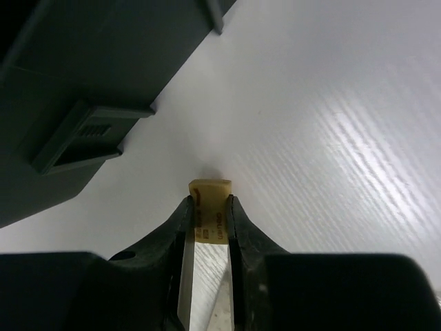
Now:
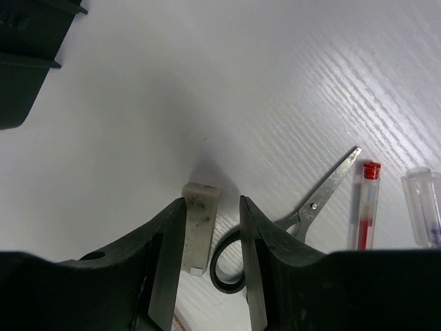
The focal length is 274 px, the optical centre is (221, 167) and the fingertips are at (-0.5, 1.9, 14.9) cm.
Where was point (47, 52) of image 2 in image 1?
[113, 143]
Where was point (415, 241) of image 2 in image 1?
out of view
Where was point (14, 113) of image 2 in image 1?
[73, 190]
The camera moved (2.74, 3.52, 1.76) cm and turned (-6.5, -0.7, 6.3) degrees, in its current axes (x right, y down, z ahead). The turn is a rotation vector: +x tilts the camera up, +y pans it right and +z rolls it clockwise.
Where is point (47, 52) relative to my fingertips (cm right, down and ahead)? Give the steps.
In image 1: (113, 143)
Lens distortion: small
With the camera's turn undone = (113, 143) rotated by (6.5, 0.7, -6.3) degrees = (112, 124)
Disparity in y = 124 - 52 = 72 px
Pixels from centre = 124 - 167 = -43 px
Depth = (focal length * move down - pixels from centre * move ahead) / disparity = (274 * 3.52 - (-43) * 1.76) / 72 = (964.48 - (-75.68)) / 72 = 1040.16 / 72 = 14.4 cm
Right of the camera ~ -9.3 cm
Down from the camera ~ -6.1 cm
Offset = (right, down, depth) - fingertips = (-9.3, -6.1, 14.4) - (-0.5, 1.9, 14.9) = (-8.8, -8.0, -0.5) cm
If I closed now, would that point be between the fingertips? no
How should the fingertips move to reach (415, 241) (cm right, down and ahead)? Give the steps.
In image 1: out of view, so can't triangulate
Depth by eye ~ 15.5 cm
Right of the camera ~ 11.2 cm
Down from the camera ~ 4.2 cm
Offset = (right, down, depth) - fingertips = (11.2, 4.2, 15.5) - (-0.5, 1.9, 14.9) = (11.7, 2.3, 0.6) cm
If I closed now, would that point be between the fingertips? no
